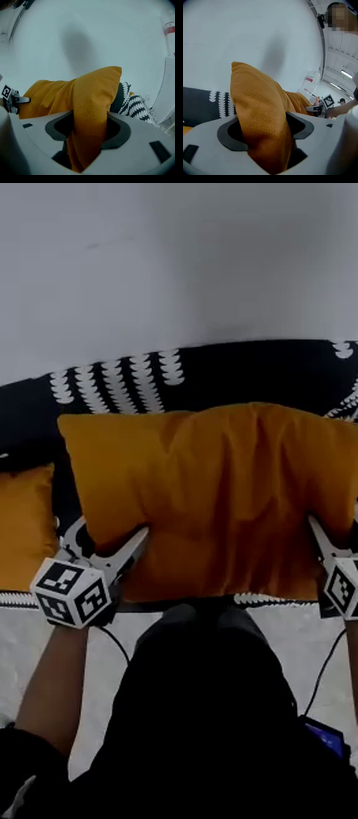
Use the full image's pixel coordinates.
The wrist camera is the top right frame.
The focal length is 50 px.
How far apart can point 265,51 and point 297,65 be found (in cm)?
52.4

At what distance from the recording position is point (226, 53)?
207mm

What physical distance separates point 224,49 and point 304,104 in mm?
582

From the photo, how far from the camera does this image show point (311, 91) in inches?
36.11

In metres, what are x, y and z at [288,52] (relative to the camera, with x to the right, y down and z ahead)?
(0.189, -0.365, 0.463)

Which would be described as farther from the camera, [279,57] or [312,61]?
[312,61]

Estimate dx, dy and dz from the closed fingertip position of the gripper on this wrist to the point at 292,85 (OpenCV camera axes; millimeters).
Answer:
(363, -86, 712)

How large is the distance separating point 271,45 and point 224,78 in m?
0.417

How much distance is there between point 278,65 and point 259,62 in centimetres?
19.3

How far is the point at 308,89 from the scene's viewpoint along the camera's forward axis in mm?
953

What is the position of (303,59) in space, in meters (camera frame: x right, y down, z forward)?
(0.527, -0.446, 0.682)

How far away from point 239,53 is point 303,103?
498 millimetres

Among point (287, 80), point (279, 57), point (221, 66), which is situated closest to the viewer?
point (221, 66)

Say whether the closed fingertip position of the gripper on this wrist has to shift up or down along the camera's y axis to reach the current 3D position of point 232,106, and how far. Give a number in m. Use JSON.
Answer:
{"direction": "down", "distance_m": 0.083}

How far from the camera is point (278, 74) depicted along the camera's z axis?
0.526 meters

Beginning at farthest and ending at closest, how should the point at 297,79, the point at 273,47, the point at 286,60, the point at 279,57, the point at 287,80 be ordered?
the point at 297,79, the point at 287,80, the point at 286,60, the point at 279,57, the point at 273,47

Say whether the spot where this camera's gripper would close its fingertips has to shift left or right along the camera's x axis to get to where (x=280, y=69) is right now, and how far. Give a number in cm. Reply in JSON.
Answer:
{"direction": "right", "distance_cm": 10.0}

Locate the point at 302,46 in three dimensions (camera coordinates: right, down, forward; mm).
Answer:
(445, -562, 540)

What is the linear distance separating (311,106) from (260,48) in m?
0.494

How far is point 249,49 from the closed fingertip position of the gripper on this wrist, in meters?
0.374

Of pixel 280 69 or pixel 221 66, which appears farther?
pixel 280 69

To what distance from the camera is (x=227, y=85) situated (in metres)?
0.292

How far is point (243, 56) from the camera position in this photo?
0.276 m

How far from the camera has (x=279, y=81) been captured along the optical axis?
1.923 feet

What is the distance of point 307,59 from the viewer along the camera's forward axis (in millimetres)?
749

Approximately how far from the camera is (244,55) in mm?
278
